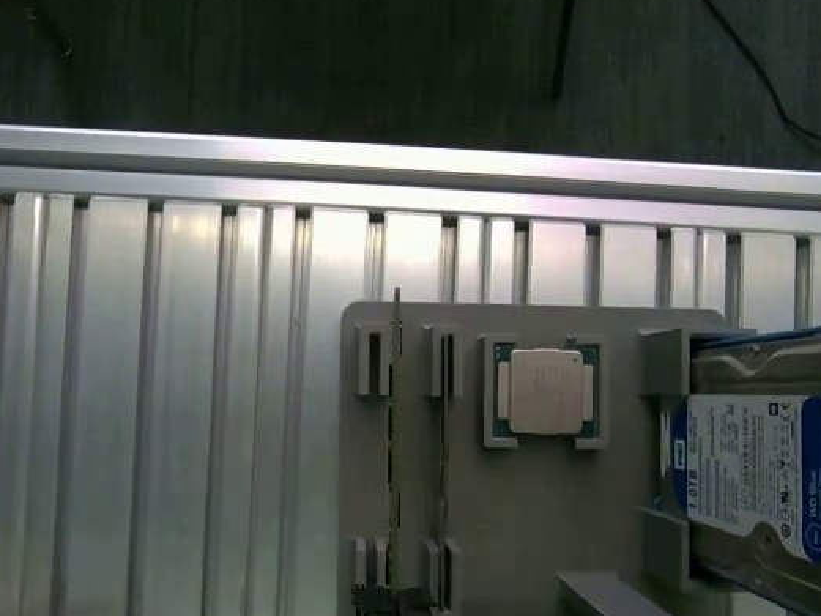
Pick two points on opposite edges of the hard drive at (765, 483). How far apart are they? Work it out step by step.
Actual size ≈ 10.3 cm
Edge pixels: (765, 337), (765, 596)
Size in pixels = 596 - 337 = 259 px
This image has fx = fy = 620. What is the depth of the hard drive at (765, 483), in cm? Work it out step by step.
Distance = focal length · actual size / size in pixels = 620 · 10.3 / 259 = 24.7 cm
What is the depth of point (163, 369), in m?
0.329
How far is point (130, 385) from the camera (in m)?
0.329
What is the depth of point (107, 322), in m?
0.329
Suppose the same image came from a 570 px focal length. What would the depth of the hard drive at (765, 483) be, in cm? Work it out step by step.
Distance = focal length · actual size / size in pixels = 570 · 10.3 / 259 = 22.7 cm
